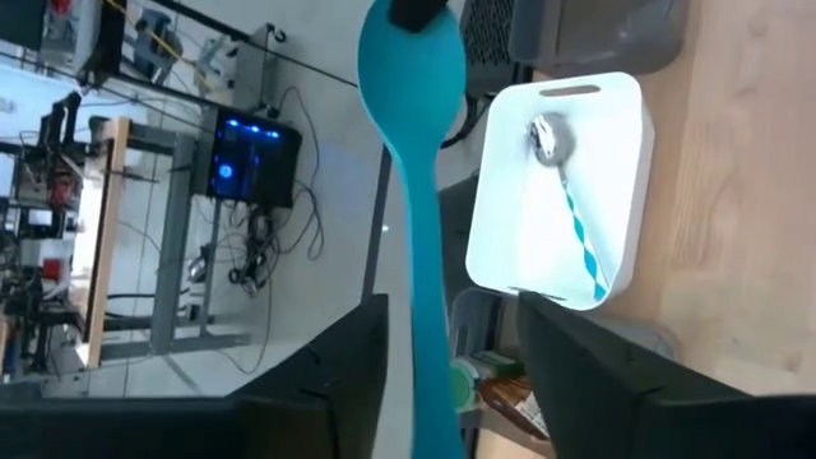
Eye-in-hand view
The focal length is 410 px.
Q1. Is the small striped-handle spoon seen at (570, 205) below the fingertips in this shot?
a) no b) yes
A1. a

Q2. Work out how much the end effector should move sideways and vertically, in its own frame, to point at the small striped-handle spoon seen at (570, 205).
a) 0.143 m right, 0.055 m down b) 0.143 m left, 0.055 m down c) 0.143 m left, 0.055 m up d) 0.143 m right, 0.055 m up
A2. a

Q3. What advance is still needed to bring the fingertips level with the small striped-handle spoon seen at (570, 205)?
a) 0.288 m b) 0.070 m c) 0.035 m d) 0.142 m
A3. a

